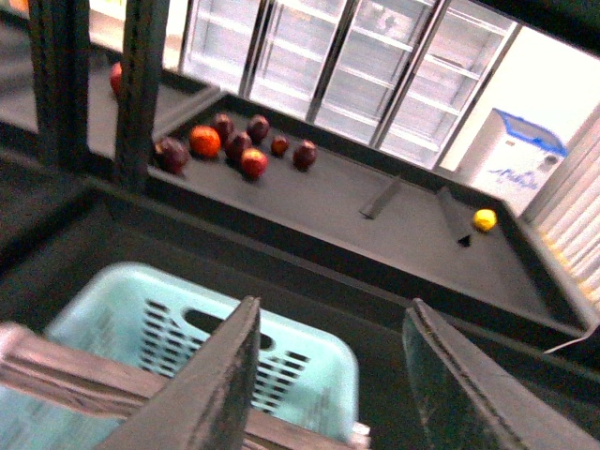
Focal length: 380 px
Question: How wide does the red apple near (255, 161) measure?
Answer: Around 0.078 metres.

